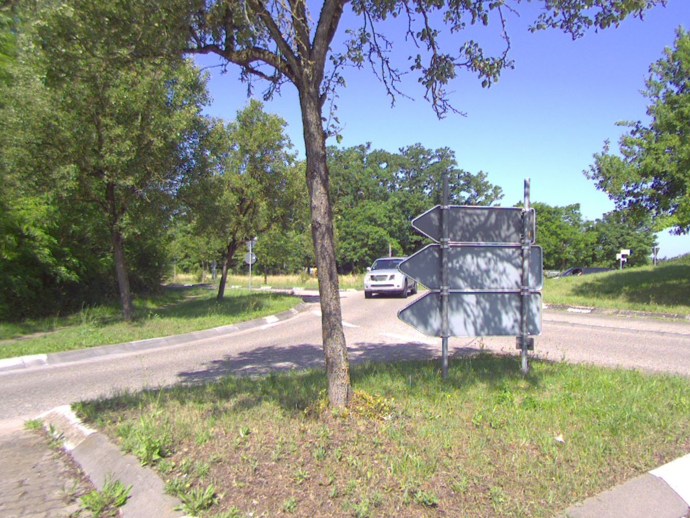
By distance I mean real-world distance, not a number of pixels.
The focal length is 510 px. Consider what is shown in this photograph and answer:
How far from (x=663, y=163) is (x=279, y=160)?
37.7 feet

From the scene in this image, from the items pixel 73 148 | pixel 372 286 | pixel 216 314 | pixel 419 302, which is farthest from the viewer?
pixel 372 286

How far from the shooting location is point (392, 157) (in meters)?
78.8

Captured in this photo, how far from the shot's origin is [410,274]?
18.7 feet

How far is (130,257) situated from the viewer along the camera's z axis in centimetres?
2177

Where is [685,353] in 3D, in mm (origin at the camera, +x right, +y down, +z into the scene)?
(5506, 1462, 8406)

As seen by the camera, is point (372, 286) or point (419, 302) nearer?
point (419, 302)

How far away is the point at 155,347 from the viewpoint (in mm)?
9407

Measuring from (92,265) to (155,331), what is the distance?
7.90m

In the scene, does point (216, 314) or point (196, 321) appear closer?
point (196, 321)

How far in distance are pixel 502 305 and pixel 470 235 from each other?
0.87m

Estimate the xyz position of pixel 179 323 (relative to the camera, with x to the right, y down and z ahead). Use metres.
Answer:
(-3.76, 1.41, 11.50)

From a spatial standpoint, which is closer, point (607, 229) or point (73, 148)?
point (73, 148)

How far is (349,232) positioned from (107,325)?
176ft

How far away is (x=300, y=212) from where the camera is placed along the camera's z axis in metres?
4.21

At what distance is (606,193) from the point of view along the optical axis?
16473 millimetres

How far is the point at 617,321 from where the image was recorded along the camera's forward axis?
11915mm

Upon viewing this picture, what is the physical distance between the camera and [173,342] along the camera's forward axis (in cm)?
1001

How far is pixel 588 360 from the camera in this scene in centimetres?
783

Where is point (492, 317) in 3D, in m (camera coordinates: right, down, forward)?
(1.68, 0.65, 5.91)

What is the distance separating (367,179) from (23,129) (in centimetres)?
5982

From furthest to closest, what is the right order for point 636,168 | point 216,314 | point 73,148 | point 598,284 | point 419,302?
1. point 598,284
2. point 636,168
3. point 216,314
4. point 73,148
5. point 419,302

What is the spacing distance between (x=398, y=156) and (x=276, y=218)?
61.6 metres
